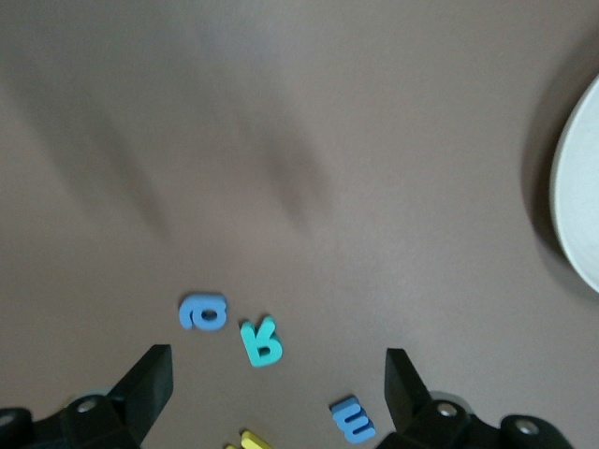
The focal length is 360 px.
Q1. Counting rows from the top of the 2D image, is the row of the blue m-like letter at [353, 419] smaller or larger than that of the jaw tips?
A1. larger

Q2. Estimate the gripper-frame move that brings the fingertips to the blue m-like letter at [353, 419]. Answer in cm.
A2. right 5.1 centimetres, down 10.1 centimetres, forward 11.6 centimetres

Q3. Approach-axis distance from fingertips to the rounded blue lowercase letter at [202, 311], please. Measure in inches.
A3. 3.8 inches

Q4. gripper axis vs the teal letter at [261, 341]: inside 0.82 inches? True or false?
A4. false

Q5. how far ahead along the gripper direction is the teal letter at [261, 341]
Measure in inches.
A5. 3.9 inches

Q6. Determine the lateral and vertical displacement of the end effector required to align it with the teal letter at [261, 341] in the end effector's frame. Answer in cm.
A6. left 2.0 centimetres, down 2.9 centimetres

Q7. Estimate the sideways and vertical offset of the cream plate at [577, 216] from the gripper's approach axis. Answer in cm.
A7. right 20.0 centimetres, up 6.3 centimetres

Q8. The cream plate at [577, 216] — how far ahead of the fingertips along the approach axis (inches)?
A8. 3.5 inches

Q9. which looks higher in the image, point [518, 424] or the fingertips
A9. the fingertips

